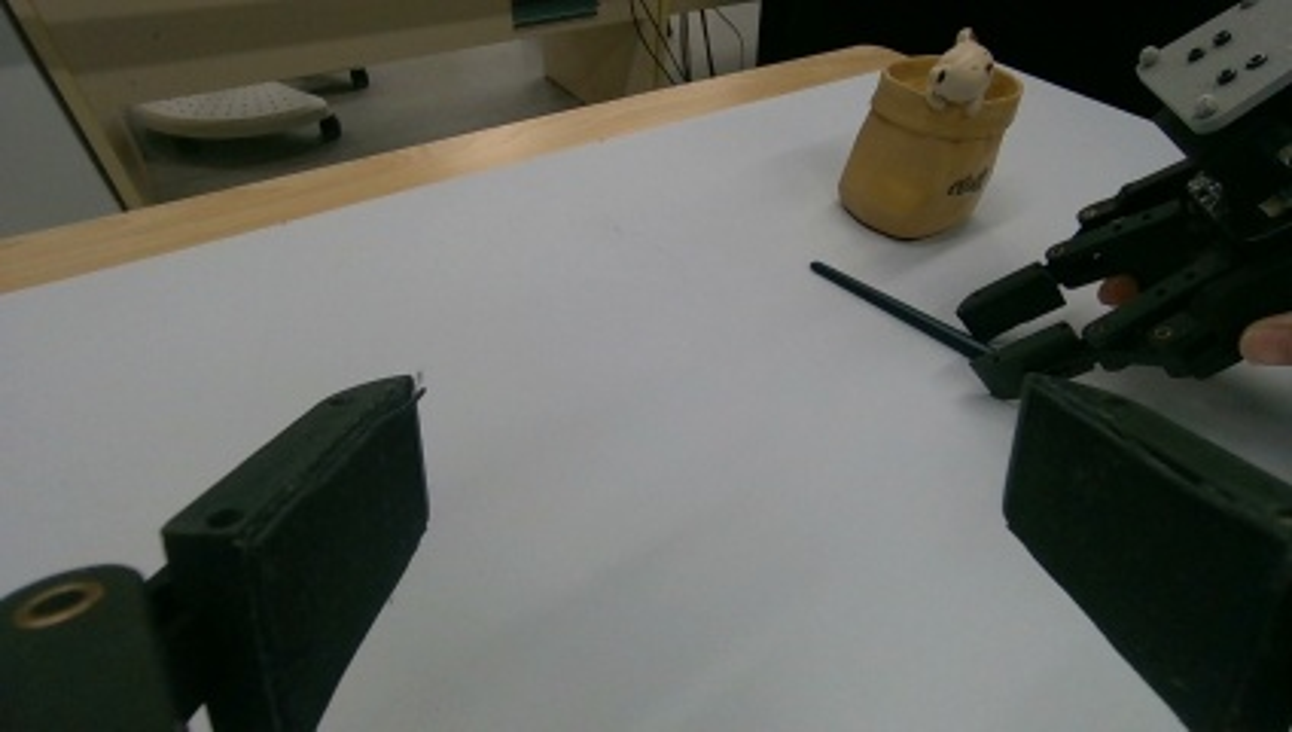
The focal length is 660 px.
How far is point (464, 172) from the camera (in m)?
0.444
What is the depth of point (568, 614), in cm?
20.5
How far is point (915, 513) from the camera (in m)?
0.238
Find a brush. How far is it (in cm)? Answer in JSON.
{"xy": [900, 309], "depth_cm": 31.7}
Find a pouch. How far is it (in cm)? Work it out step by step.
Pixel: (927, 150)
Endpoints: (870, 109), (993, 160)
Apparent size = √((993 − 870)² + (160 − 109)²) = 133 px
Real size ≈ 7.1 cm
Distance from the camera = focal length × real size / apparent size = 660 × 7.1 / 133 = 35.2 cm
